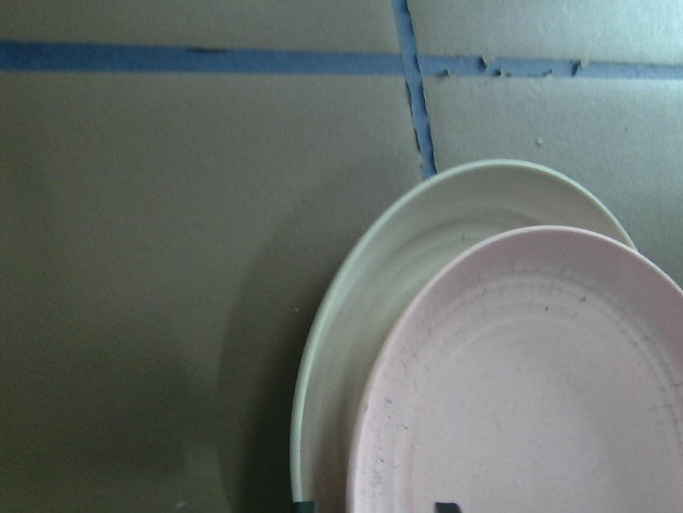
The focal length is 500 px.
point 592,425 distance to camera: 24 cm.
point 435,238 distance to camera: 22 cm.
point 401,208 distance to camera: 21 cm.
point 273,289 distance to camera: 20 cm.
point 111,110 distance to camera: 18 cm.
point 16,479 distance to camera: 16 cm.
